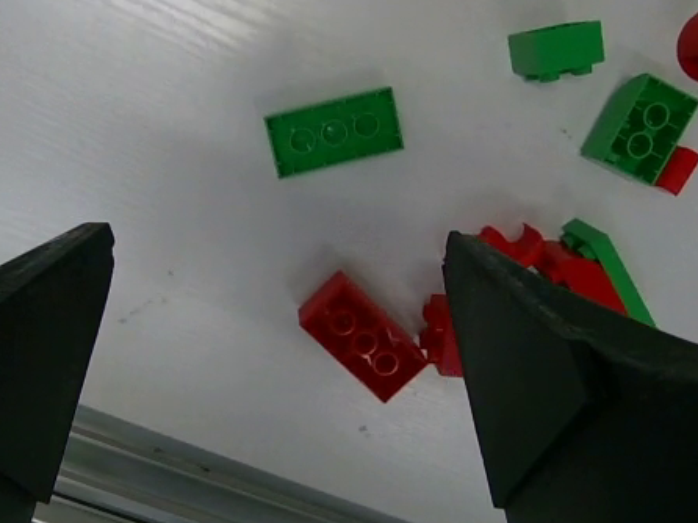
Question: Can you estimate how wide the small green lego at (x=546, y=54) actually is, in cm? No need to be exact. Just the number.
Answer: 2

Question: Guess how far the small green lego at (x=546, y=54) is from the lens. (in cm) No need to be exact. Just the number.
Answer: 28

